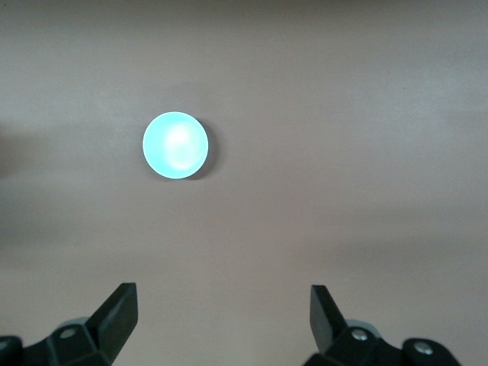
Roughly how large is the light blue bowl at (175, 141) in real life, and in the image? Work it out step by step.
Physical size ≈ 12.3 cm
Edges: (175, 111), (175, 178)
Size in pixels = 178 - 111 = 67 px
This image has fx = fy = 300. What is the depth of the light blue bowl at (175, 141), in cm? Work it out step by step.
Depth = focal length * physical size / size in pixels = 300 * 12.3 / 67 = 55.1 cm
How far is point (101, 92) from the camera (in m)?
0.568
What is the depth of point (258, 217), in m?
0.582
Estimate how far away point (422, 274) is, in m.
0.580
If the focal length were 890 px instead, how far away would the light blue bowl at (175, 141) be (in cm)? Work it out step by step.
Depth = focal length * physical size / size in pixels = 890 * 12.3 / 67 = 163.4 cm
